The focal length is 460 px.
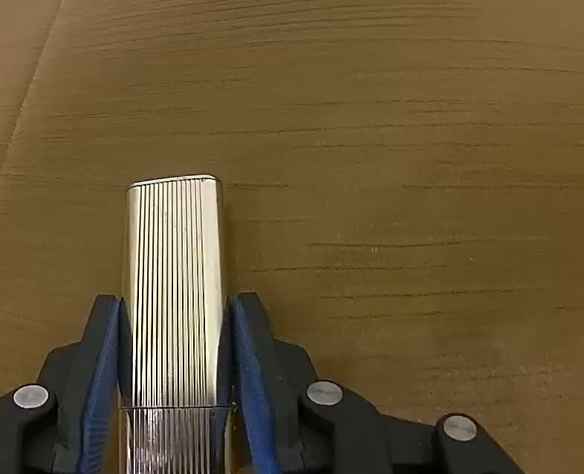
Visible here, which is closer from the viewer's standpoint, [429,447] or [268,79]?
[429,447]

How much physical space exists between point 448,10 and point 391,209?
0.327 feet

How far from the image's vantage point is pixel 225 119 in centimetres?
16.8

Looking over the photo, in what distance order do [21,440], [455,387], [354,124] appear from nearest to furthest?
[21,440] → [455,387] → [354,124]

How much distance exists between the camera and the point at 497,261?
5.37 inches

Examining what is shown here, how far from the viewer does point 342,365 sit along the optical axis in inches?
5.14

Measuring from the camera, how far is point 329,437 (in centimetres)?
8.2

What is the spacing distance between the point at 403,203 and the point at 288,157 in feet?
0.141

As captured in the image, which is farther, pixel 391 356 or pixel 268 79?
pixel 268 79

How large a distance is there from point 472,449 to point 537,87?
14.0cm

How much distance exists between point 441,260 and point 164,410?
91 millimetres

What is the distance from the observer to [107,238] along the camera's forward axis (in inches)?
6.20

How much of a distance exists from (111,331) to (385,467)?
0.070 metres

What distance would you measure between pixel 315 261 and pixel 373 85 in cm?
7.1

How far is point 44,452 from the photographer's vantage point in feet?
0.224

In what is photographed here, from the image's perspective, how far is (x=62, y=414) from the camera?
76 millimetres

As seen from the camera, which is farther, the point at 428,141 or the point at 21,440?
the point at 428,141

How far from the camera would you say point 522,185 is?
0.144 m

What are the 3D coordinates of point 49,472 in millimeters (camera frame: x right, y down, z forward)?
(-39, 43, 65)

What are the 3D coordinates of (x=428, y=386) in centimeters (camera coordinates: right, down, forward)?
(4.1, 4.3, 12.6)

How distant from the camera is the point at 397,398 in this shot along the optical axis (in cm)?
12.5

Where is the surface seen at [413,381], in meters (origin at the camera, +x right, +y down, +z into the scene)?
(0.037, 0.042, 0.126)

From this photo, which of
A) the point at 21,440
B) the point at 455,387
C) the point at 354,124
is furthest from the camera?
the point at 354,124
